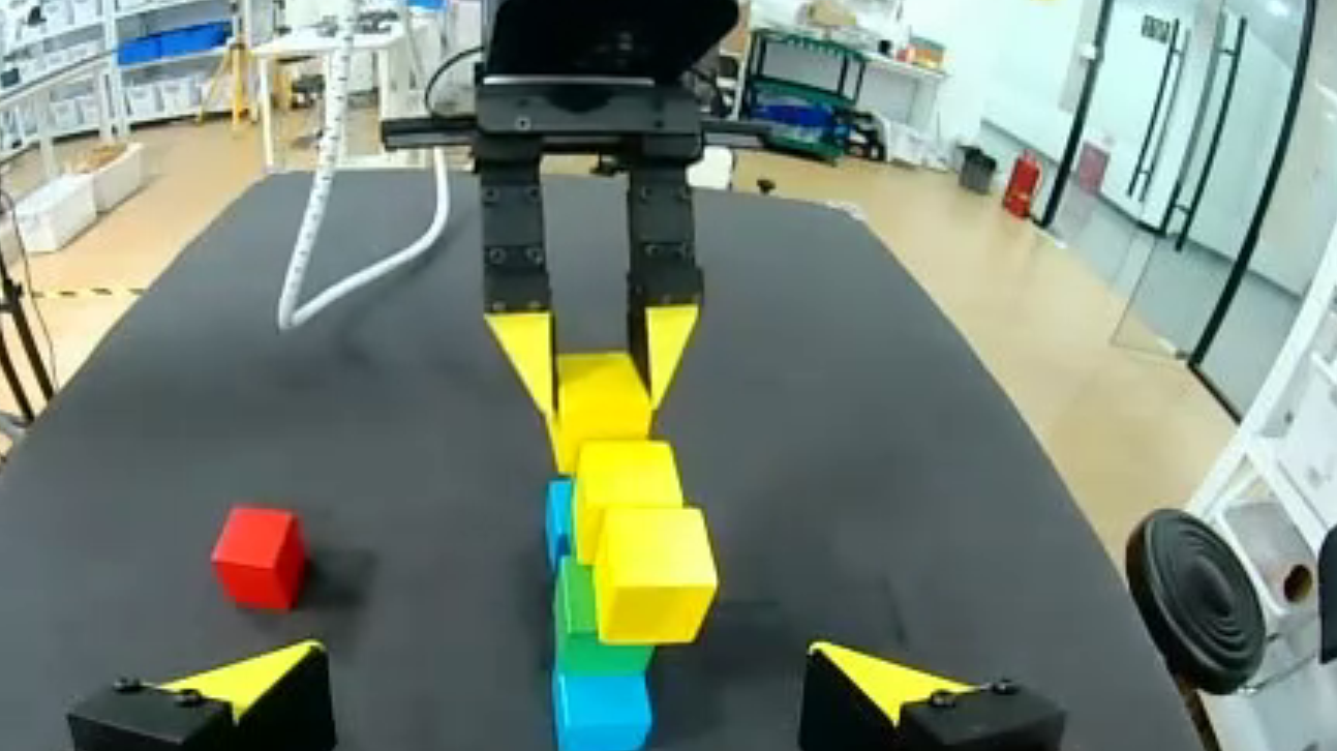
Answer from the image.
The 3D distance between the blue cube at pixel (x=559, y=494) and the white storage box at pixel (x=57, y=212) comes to 307.6 centimetres.
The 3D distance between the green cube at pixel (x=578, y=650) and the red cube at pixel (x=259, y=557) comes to 13.3 centimetres.
